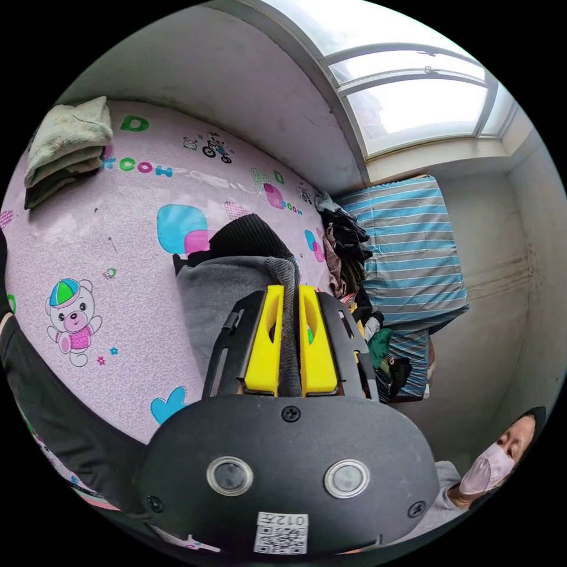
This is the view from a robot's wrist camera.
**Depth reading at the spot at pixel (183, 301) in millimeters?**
289

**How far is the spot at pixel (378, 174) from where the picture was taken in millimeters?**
1053

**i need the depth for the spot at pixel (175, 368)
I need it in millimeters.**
250

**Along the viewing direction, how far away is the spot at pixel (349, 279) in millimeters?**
960

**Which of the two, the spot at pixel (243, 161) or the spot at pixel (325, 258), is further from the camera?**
spot at pixel (325, 258)

